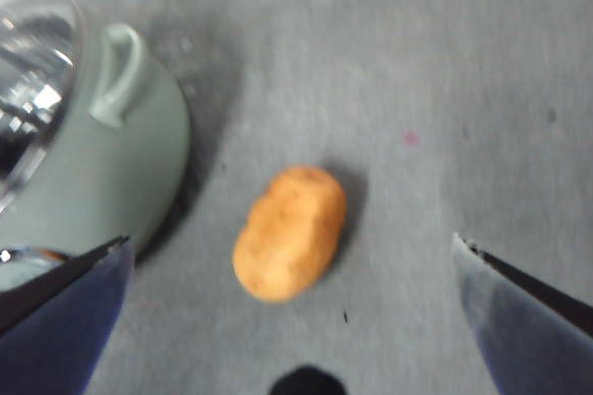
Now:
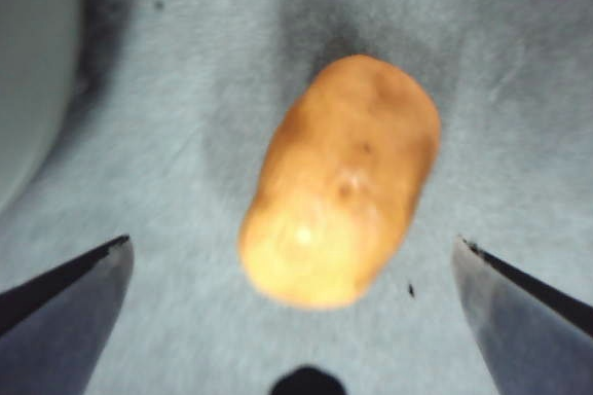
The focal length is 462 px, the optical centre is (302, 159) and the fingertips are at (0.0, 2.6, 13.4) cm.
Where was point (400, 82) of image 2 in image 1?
[319, 173]
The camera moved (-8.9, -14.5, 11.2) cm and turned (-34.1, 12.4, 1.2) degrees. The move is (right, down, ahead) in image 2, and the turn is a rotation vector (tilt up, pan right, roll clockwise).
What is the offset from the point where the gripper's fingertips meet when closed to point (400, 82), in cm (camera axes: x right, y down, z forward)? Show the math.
Same point in image 1: (319, 173)
Lens distortion: small
With the camera's turn undone = (319, 173) rotated by (34.1, -12.4, -1.2) degrees = (205, -137)
Parallax in y = -137 - 82 = -219 px
Pixels from centre = -137 - 159 = -296 px
Depth = (focal length × move down - pixels from centre × move ahead) / parallax = (462 × (-14.5) - (-296) × 11.2) / (-219) = (-6699 - (-3315.2)) / (-219) = -3383.8 / (-219) = 15.5 cm
Right of the camera = (x - centre x) × depth / focal length = (400 - 302) × 15.5 / 462 = 3.3 cm
Down from the camera = (y - centre y) × depth / focal length = (82 - 159) × 15.5 / 462 = -2.6 cm
From the fingertips = (right, down, depth) - fingertips = (3.3, -2.6, 15.5) - (0.0, 2.6, 13.4) = (3.3, -5.2, 2.1) cm
Is that point where the fingertips would close? no
